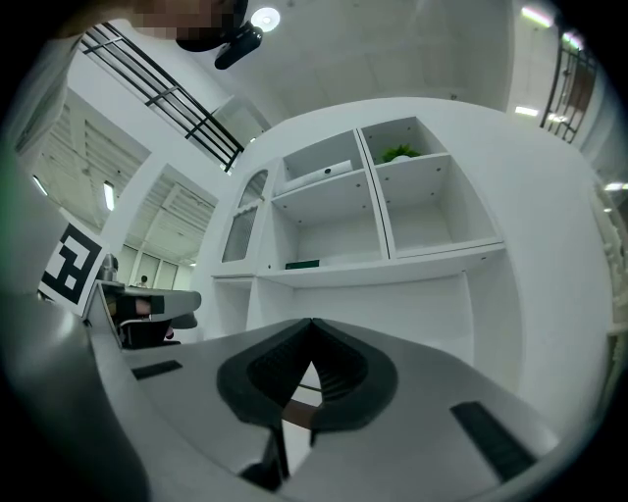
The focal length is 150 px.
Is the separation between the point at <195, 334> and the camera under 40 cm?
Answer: no
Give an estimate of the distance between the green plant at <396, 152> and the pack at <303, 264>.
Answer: Looks like 57.2 cm.
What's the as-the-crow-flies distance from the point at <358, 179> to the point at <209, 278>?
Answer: 122.8 cm or so.
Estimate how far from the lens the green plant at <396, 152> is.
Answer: Roughly 46.8 cm from the viewpoint.
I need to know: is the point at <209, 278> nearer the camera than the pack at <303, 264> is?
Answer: no
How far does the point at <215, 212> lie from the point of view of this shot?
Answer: Roughly 152.6 cm from the viewpoint.
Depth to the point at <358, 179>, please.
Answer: It's about 46.8 cm away.
